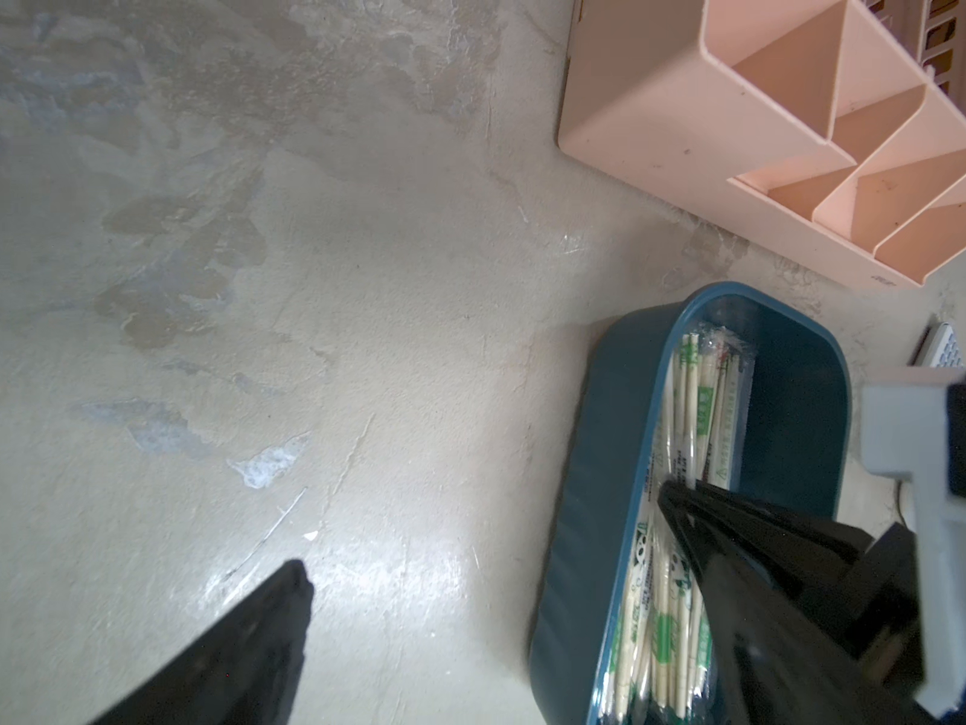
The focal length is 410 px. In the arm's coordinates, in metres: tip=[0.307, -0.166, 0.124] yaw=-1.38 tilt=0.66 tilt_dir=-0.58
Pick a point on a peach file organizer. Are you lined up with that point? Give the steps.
Peach file organizer: pixel (764, 112)
Spot straight below the gripper: (406, 465)
Error right in the picture ≈ 0.114 m
Error up in the picture ≈ 0.136 m
Picture right, in the arm's axes = (cos(yaw), sin(yaw)) = (cos(-1.38), sin(-1.38)) = (0.190, -0.982)
Picture up, in the arm's axes = (-sin(yaw), cos(yaw)) = (0.982, 0.190)
Move = error right × picture right + error up × picture up = 0.114 × (0.190, -0.982) + 0.136 × (0.982, 0.190) = (0.155, -0.086) m
New position = tip + move = (0.307, -0.166) + (0.155, -0.086) = (0.462, -0.252) m
Distance to move = √(0.155² + (-0.086)²) = 0.177 m
Lined up (within 0.02 m)? 0.177 ≥ 0.02, so no
